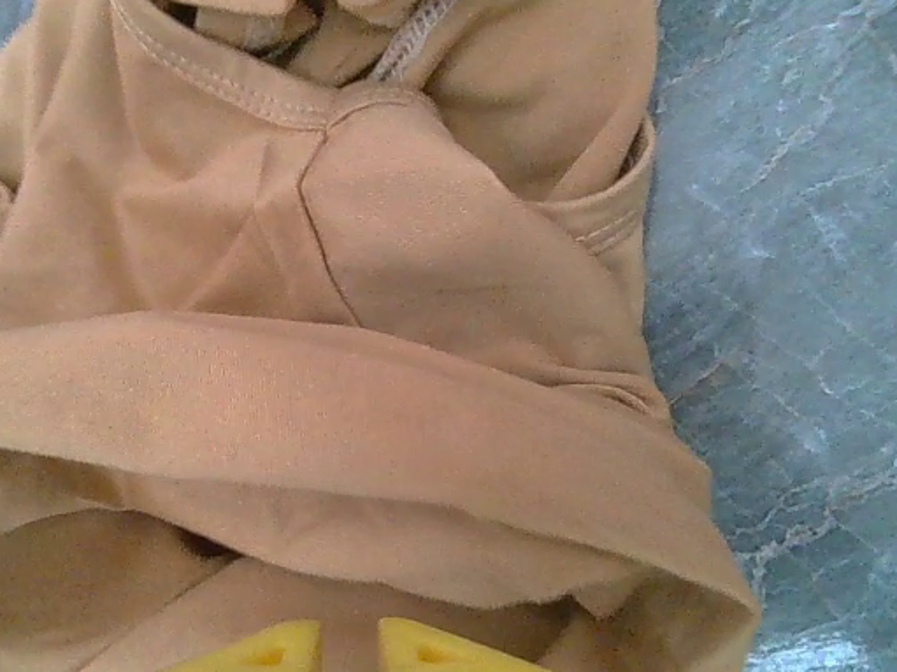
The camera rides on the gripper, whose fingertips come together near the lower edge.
Q: How far forward is the t-shirt at (306, 399), measured from the fingertips along where the gripper points?
A: 0.9 in
Q: In the wrist cam, what up/down offset separates the end effector's pointing axis from the t-shirt at (306, 399)?
A: 1.1 in up
